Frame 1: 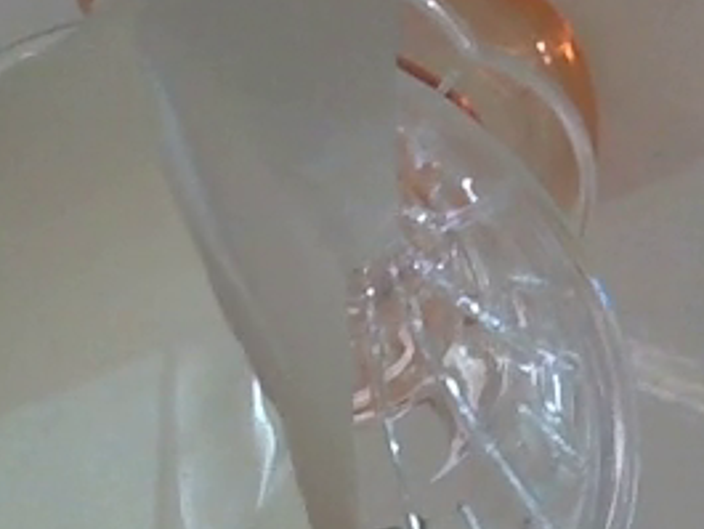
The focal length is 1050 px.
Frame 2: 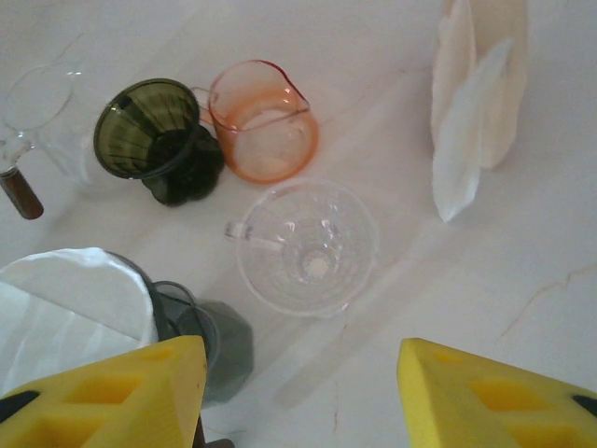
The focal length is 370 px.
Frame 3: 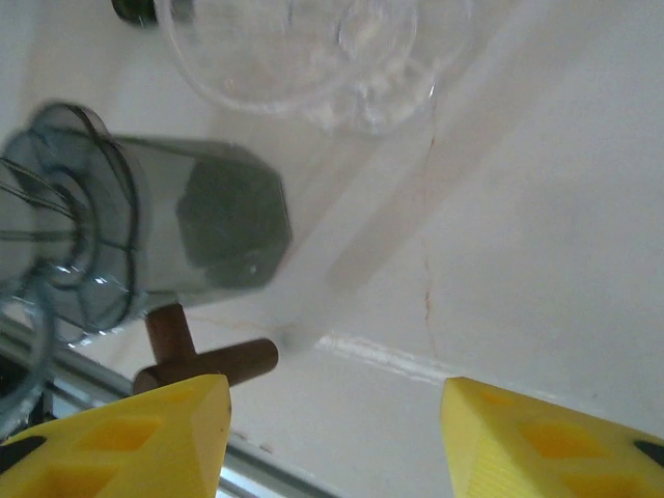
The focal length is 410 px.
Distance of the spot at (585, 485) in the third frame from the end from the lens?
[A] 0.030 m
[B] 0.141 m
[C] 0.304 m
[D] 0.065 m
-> C
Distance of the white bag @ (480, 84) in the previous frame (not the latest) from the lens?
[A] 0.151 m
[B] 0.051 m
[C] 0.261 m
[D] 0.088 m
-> C
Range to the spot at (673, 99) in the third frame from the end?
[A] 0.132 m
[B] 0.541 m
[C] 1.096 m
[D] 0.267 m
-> D
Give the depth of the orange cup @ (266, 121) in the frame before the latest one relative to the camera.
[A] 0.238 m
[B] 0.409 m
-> B
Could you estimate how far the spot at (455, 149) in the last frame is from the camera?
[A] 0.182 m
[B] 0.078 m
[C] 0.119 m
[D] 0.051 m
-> A
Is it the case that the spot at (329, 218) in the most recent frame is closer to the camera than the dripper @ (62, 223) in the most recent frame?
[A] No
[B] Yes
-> A
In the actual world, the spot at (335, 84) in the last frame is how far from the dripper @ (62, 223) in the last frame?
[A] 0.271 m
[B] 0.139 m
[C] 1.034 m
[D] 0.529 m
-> B
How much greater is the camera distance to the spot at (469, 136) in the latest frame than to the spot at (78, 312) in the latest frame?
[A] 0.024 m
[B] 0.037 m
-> A
